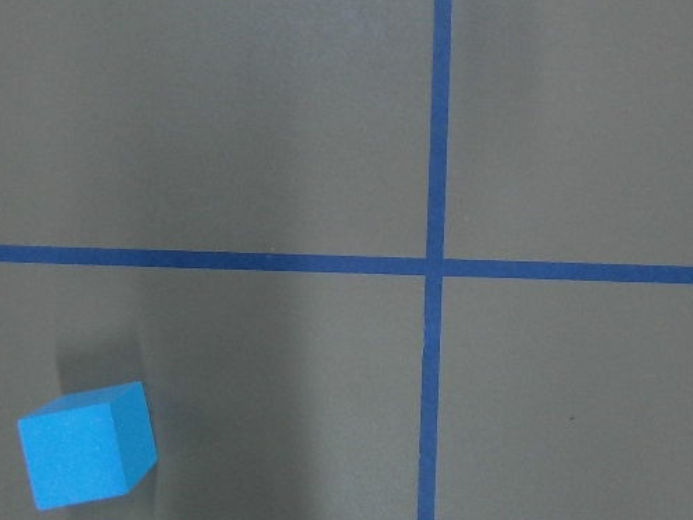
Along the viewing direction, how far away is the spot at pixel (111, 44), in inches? 14.4 in
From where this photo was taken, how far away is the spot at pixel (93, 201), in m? 0.371 m
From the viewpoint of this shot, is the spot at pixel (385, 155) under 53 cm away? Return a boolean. true
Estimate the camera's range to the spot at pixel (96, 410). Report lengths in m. 0.325 m
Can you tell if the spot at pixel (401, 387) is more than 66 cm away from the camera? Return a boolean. false
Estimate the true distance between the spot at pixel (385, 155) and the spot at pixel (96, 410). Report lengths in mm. 207 mm
